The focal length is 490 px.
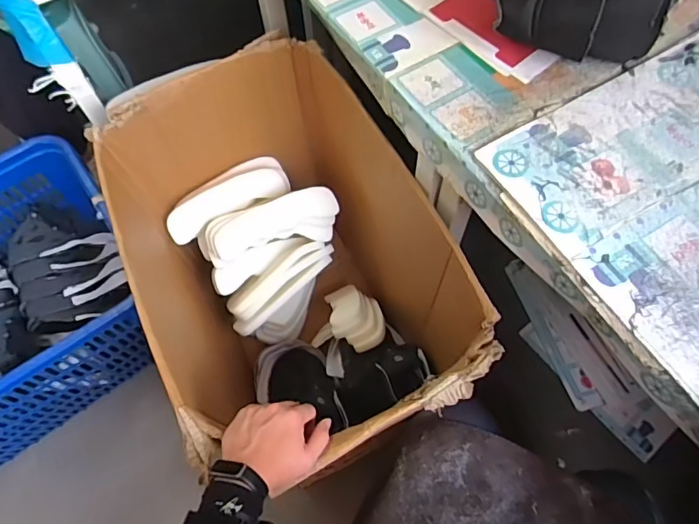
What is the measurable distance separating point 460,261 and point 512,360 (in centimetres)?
66.3

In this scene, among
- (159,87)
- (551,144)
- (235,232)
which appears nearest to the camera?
(551,144)

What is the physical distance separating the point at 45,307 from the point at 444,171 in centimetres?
90.3

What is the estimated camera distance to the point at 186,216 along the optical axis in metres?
1.070

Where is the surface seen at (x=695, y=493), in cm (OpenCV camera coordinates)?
(76.7, 51.3, 109.5)

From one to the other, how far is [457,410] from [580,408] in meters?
0.723

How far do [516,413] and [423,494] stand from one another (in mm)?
707

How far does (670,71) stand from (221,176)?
84.9cm

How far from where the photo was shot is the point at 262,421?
592 mm

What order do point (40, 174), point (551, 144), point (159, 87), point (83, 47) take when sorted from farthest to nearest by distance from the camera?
point (83, 47) > point (40, 174) > point (159, 87) > point (551, 144)

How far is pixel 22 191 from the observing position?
116.1cm

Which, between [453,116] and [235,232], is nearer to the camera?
[453,116]

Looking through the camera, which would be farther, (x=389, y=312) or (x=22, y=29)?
(x=389, y=312)

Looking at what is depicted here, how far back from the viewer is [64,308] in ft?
3.418

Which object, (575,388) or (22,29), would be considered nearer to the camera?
(22,29)

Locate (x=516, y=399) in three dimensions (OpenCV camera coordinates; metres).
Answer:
(0.417, 0.344, 1.234)

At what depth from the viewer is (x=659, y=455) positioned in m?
1.133

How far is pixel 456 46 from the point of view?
2.208ft

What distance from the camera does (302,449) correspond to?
0.583m

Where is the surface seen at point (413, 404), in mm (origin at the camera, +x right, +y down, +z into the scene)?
(81, 180, 626)

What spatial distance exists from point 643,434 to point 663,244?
2.881 ft

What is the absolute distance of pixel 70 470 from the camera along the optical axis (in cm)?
117.8

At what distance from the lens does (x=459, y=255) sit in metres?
0.712
